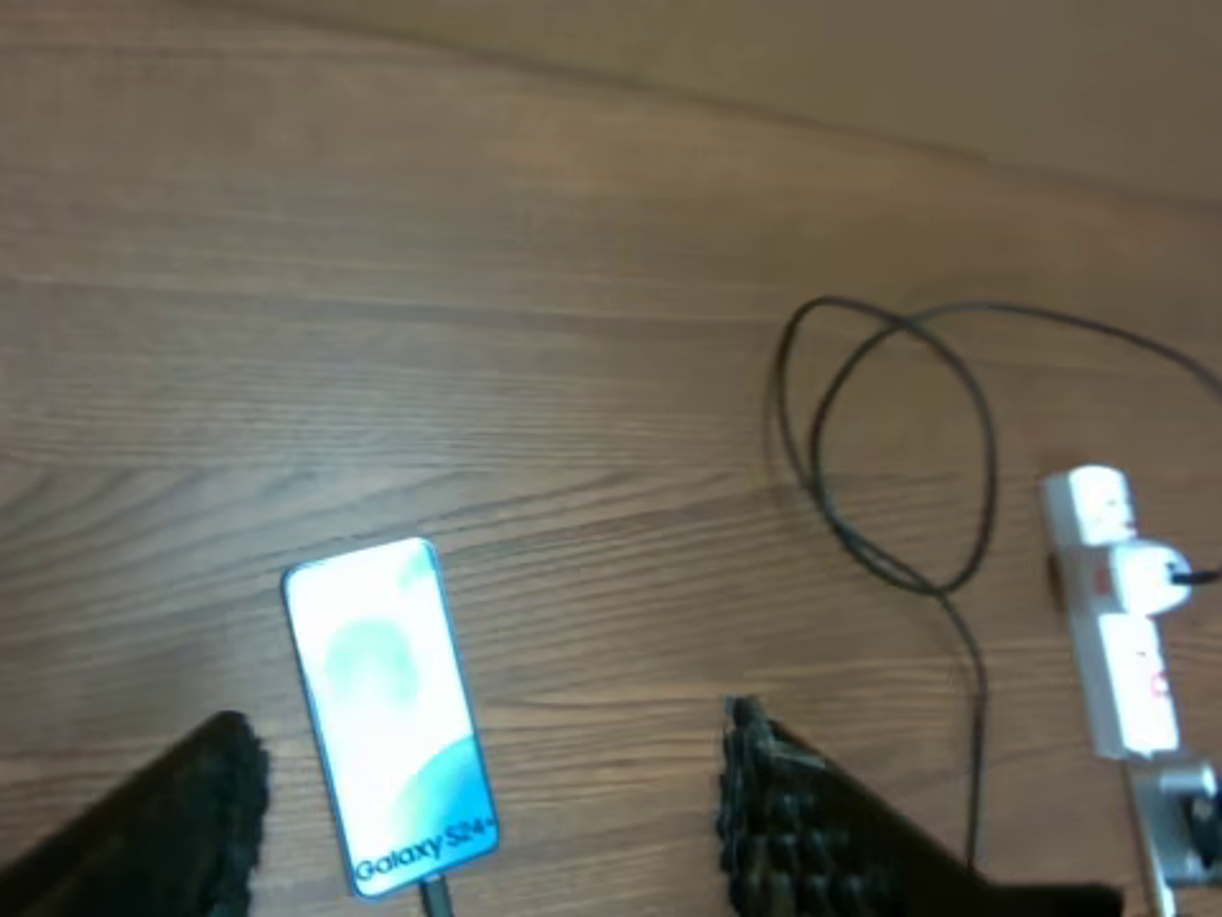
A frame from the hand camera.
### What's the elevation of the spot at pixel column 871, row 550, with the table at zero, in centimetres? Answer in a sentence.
Its height is 0.0 cm.

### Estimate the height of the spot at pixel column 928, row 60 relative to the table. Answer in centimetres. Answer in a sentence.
It's 7.6 cm up.

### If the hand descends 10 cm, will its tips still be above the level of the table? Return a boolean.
true

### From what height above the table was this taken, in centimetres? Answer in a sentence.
The camera is at 41.5 cm.

